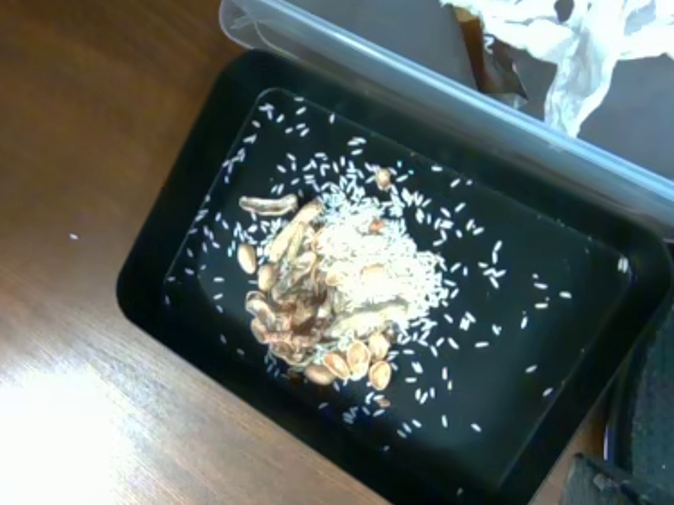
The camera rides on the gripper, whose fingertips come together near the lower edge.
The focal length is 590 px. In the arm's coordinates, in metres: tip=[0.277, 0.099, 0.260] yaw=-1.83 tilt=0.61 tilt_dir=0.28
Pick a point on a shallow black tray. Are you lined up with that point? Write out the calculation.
Shallow black tray: pixel (484, 493)
Spot straight below the gripper: (433, 363)
Gap right in the picture ~ 0.029 m
Gap up in the picture ~ -0.074 m
Picture right, in the arm's axes = (cos(yaw), sin(yaw)) = (cos(-1.83), sin(-1.83)) = (-0.256, -0.967)
Picture up, in the arm's axes = (-sin(yaw), cos(yaw)) = (0.967, -0.256)
Move = gap right * picture right + gap up * picture up = 0.029 * (-0.256, -0.967) + (-0.074) * (0.967, -0.256) = (-0.079, -0.009) m
New position = tip + move = (0.277, 0.099) + (-0.079, -0.009) = (0.198, 0.090) m
Distance to move = sqrt((-0.079)**2 + (-0.009)**2) = 0.080 m
Lined up (within 0.02 m)? 0.080 >= 0.02, so no
